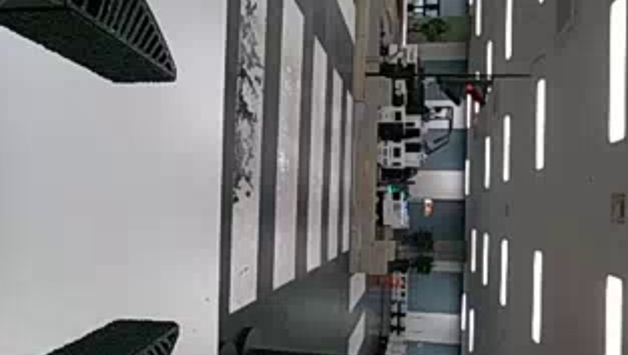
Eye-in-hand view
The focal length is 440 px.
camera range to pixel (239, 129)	253.3cm
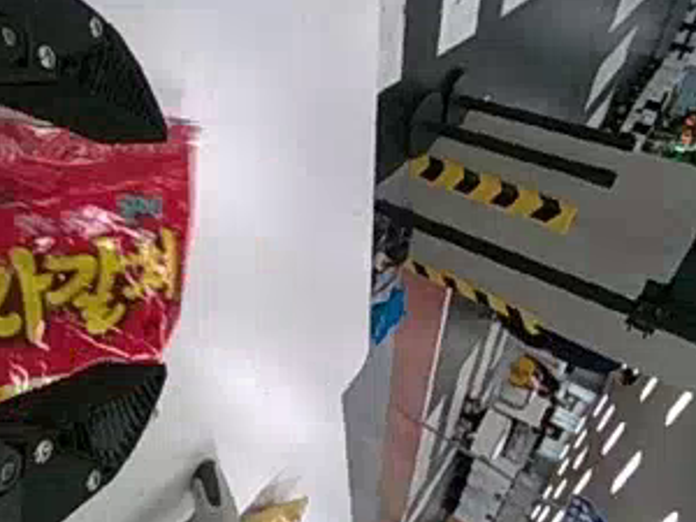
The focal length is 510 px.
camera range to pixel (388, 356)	352.9cm
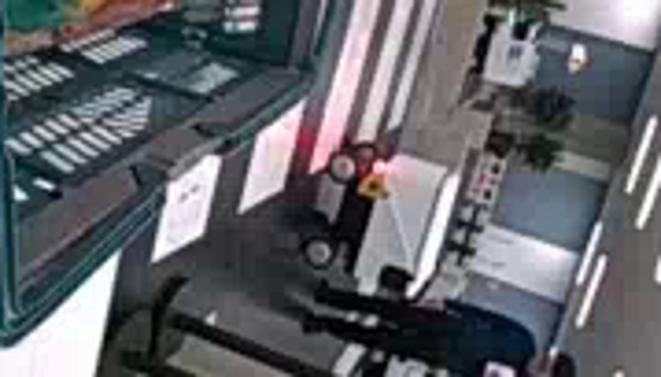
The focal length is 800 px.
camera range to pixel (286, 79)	46.6cm
